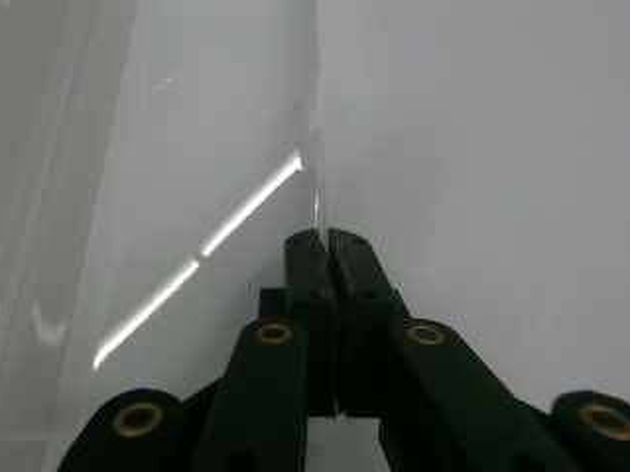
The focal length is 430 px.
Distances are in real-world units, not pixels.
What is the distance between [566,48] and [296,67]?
0.095 metres

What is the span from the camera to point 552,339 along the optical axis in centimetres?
11.4

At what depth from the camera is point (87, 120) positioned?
0.462ft

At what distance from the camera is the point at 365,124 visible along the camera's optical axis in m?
0.142

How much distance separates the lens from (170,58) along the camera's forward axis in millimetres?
155

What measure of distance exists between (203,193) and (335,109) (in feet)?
0.173

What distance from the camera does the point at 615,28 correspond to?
159 millimetres

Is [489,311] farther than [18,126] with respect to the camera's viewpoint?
No

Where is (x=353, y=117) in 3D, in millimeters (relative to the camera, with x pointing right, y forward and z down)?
(12, 143, -40)

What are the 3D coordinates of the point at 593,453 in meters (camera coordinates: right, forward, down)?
(0.034, 0.055, 0.027)

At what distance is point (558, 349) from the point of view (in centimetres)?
11.3

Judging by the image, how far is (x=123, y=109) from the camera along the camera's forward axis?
0.479 ft

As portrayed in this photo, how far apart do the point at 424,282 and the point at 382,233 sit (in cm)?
1.8

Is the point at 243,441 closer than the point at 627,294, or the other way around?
the point at 243,441

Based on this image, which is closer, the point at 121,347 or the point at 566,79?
the point at 121,347

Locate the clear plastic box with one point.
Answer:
[317, 166]

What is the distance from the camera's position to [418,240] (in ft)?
0.410

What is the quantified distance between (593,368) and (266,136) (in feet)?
0.367
